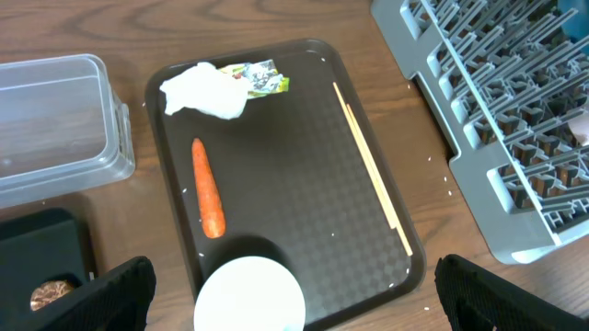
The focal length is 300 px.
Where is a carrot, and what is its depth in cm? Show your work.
Position in the image: (209, 199)
Opposite edges: (201, 141), (215, 237)
Size in the image = √((215 − 201)² + (237 − 141)²) = 97 px
Real size ≈ 13.1 cm
Distance from the camera = focal length × real size / size in the image = 300 × 13.1 / 97 = 40.5 cm
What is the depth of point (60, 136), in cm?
39.2
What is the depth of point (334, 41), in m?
0.51
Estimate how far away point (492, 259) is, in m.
0.44
